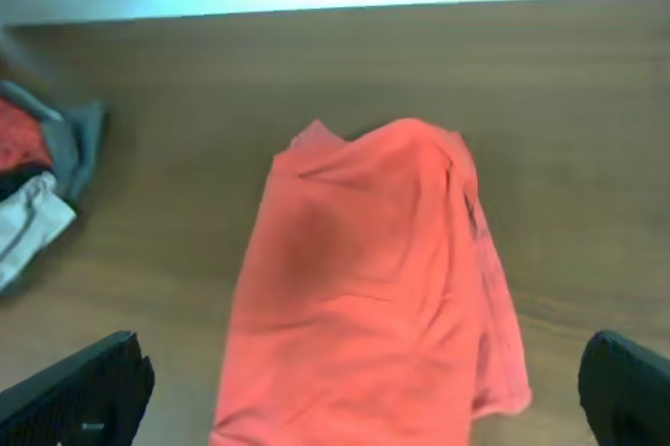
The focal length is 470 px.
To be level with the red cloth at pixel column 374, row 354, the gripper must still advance 0.212 m.
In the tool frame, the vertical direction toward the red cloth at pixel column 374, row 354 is down.
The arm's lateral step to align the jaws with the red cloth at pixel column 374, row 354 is 0.008 m right.
